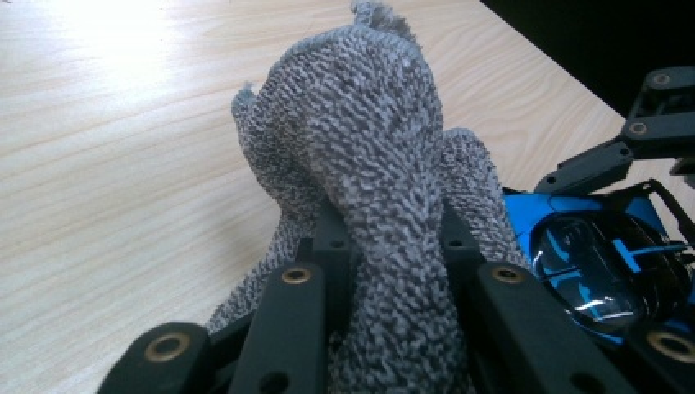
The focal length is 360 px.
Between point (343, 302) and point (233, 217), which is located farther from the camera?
point (233, 217)

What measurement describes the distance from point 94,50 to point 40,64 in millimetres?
27

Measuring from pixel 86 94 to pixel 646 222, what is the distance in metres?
0.264

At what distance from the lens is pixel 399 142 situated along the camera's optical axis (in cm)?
8.4

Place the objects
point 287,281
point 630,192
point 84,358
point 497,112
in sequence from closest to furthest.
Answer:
point 287,281 → point 84,358 → point 630,192 → point 497,112

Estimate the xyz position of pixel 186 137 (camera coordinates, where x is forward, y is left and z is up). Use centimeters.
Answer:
(18.3, 8.4, 3.1)

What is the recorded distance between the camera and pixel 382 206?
0.078 metres

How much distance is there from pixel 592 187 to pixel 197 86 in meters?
0.208

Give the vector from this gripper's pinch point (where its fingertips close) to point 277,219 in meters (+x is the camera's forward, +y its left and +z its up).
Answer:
(0.062, 0.044, -0.003)

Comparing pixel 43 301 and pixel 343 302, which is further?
pixel 43 301

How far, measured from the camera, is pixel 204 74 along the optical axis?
21.3cm

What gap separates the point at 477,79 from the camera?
33.6 centimetres

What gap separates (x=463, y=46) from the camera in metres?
0.365

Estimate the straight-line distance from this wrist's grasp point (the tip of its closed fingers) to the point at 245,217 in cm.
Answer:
8.1

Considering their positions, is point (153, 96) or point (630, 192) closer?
point (630, 192)

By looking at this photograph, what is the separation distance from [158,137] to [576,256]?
0.624 ft

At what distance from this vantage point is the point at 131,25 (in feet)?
0.704

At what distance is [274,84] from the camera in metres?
0.095

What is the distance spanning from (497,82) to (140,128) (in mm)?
313

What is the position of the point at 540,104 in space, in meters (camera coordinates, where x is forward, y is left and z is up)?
(0.357, -0.194, 0.094)

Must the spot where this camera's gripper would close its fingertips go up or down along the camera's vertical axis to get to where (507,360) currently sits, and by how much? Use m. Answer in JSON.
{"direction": "down", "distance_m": 0.018}

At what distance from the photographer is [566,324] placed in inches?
2.22

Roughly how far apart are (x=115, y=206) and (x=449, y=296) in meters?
0.144

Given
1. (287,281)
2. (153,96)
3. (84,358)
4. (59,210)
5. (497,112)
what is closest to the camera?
(287,281)

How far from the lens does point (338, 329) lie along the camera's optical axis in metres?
0.076

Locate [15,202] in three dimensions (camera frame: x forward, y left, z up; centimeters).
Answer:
(13.8, 13.0, -0.2)

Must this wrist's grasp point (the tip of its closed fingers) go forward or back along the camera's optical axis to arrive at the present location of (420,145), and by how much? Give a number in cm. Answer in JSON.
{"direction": "back", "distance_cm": 2.7}
